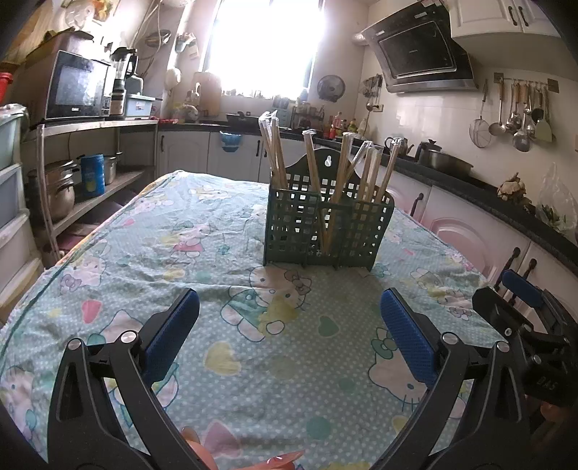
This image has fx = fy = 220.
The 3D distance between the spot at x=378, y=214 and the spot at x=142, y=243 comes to 14.1in.
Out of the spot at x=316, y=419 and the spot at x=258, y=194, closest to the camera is the spot at x=316, y=419.
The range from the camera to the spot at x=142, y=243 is 11.5in.
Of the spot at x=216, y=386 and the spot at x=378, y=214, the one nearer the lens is the spot at x=216, y=386.
